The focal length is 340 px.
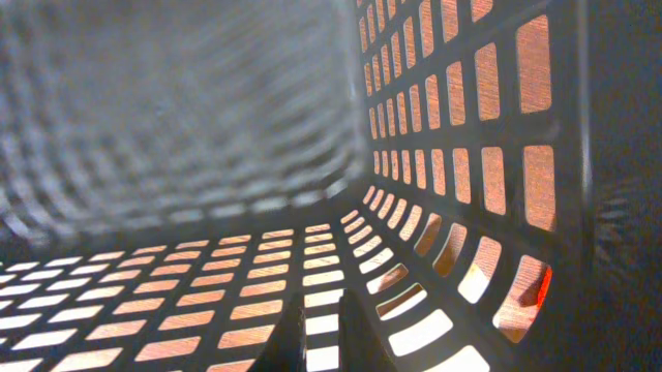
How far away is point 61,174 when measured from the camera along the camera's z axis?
292 mm

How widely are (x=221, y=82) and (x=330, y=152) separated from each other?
113 mm

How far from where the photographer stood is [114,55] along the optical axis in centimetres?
28.4

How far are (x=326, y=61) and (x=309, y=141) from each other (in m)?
0.07

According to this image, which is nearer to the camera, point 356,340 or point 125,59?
point 356,340

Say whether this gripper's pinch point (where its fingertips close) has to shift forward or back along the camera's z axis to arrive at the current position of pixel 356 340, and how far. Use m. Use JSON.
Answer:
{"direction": "back", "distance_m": 0.028}

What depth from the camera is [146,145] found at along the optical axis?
0.963 feet

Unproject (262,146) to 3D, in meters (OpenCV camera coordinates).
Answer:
(-0.059, -0.035, 0.299)

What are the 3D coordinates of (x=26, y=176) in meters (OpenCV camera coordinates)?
(-0.264, -0.008, 0.291)

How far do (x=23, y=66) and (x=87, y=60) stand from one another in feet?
0.17

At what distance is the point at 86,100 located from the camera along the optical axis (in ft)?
0.94

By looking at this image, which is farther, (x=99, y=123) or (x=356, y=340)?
(x=99, y=123)

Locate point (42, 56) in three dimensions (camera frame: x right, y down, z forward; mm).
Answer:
(-241, -109, 281)

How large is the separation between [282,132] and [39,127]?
210 millimetres

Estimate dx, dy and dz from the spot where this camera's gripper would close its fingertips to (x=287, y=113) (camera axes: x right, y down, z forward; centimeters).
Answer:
(-3.6, -9.8, 20.2)

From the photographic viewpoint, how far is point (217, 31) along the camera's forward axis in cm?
28.6

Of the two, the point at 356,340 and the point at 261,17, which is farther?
the point at 261,17

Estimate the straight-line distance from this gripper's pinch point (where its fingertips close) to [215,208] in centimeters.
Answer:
23.2

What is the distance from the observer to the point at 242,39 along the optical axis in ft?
0.95

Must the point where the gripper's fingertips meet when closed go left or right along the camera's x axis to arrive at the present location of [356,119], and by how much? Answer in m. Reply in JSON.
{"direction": "right", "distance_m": 0.025}

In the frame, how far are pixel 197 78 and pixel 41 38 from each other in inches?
5.15

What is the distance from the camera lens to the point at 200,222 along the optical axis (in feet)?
0.99

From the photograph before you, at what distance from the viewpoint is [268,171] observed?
11.87 inches

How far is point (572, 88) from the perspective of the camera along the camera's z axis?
0.09m

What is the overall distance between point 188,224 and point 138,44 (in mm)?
161
